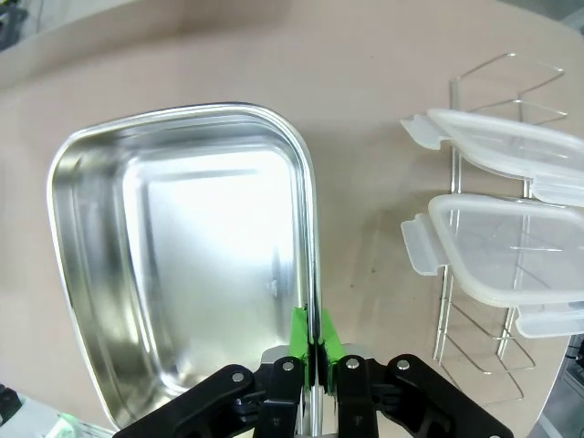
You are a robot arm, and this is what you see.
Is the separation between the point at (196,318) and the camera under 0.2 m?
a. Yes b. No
b
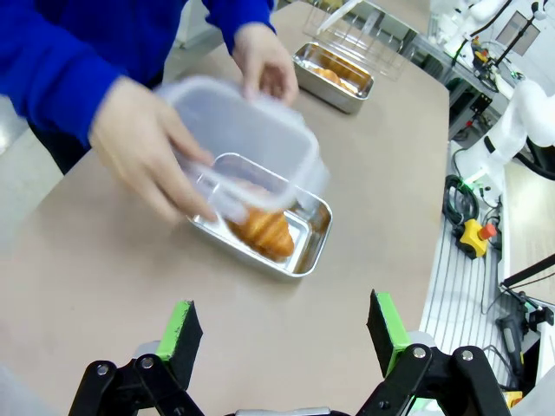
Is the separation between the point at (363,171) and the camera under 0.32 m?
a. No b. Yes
a
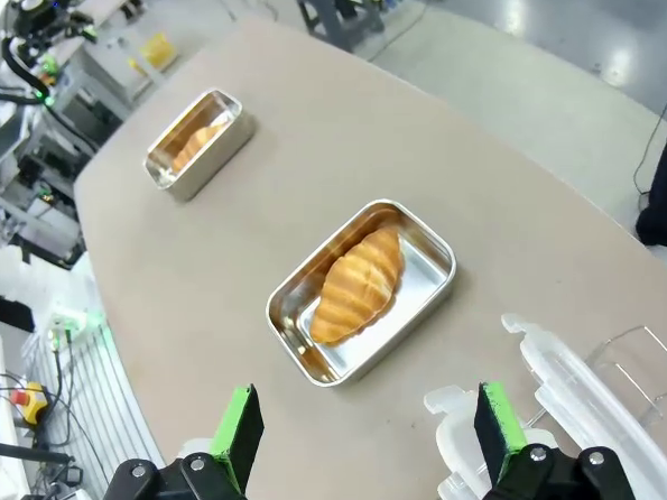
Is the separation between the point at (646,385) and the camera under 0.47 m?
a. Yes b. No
a
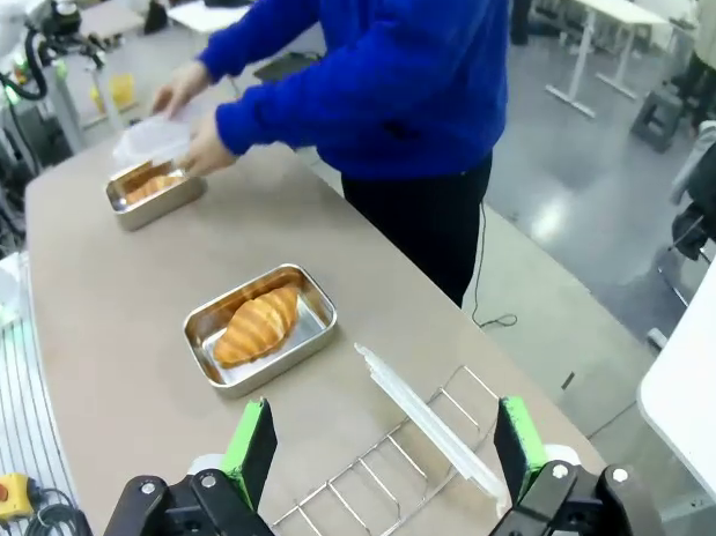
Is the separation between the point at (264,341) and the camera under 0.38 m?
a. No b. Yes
a
